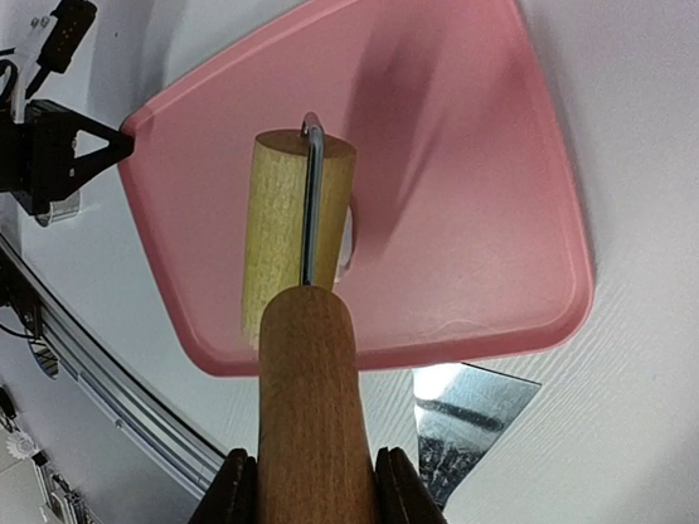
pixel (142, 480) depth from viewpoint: 19.0 inches.
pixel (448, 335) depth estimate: 9.9 inches.
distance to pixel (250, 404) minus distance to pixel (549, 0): 6.9 inches.
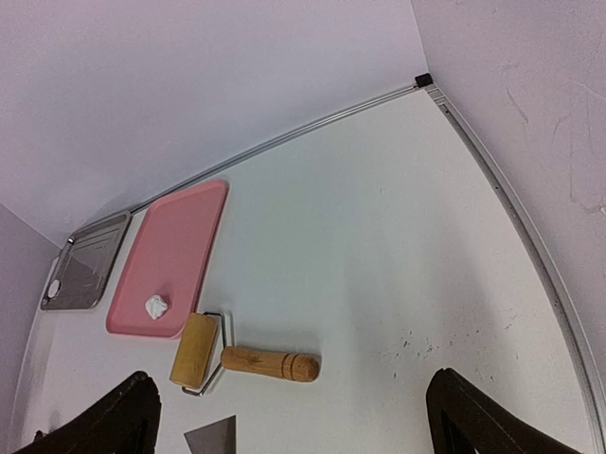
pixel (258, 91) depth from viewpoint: 22.3 inches.
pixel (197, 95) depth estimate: 22.0 inches.
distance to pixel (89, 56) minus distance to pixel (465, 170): 3.3 inches.
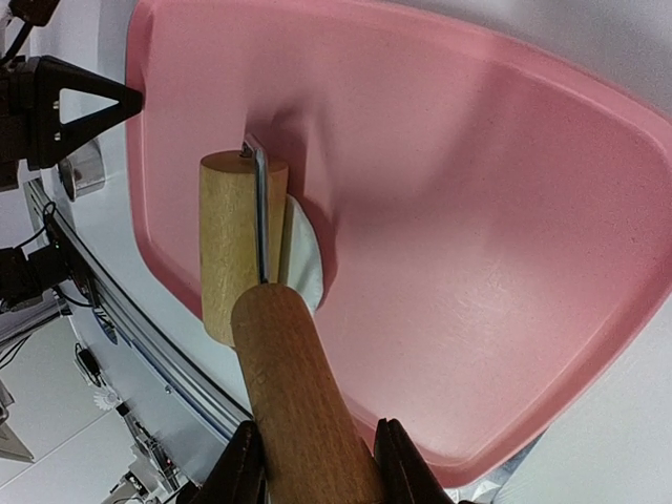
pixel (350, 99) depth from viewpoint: 5.2 inches.
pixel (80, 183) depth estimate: 11.6 inches.
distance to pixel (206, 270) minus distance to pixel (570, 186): 2.3 inches.
